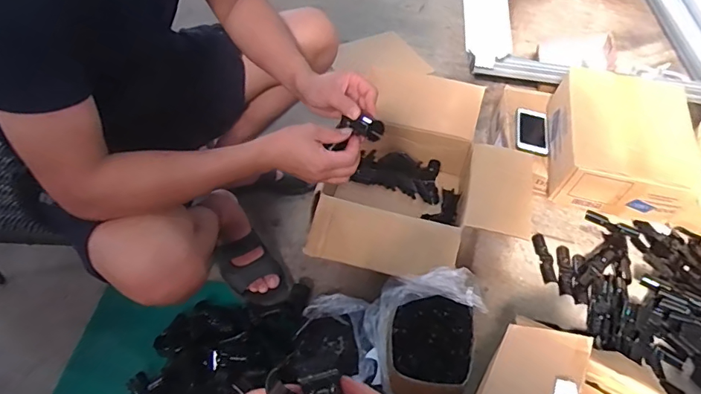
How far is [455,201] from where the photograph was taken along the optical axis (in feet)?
3.906

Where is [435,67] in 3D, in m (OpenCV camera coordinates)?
(0.287, -0.438, 1.615)

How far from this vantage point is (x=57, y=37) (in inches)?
28.96

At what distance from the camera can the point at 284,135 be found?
0.681 m

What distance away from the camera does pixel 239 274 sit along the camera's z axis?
1.000 m

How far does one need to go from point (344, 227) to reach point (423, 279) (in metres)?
0.190

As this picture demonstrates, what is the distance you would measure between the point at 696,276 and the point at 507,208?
44.7 cm

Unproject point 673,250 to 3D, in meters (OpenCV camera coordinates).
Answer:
(0.752, 0.124, 1.115)

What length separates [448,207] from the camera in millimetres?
1184

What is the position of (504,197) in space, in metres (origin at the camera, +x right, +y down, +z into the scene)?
(0.330, 0.001, 1.028)

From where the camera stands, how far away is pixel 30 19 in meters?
0.686

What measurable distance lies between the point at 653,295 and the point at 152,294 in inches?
39.78

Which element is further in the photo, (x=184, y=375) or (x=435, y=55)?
(x=435, y=55)

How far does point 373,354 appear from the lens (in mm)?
878

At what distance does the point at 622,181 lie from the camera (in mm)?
1011

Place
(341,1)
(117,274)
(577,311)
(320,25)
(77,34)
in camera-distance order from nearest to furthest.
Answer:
(117,274)
(77,34)
(320,25)
(577,311)
(341,1)

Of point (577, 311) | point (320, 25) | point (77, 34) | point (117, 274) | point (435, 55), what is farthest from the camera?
point (435, 55)

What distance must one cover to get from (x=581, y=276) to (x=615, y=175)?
23.8cm

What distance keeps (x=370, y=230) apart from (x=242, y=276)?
28.6 centimetres

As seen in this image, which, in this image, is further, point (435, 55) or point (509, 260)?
point (435, 55)

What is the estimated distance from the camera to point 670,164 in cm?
105.2

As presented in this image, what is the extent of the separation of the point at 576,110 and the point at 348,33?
888mm
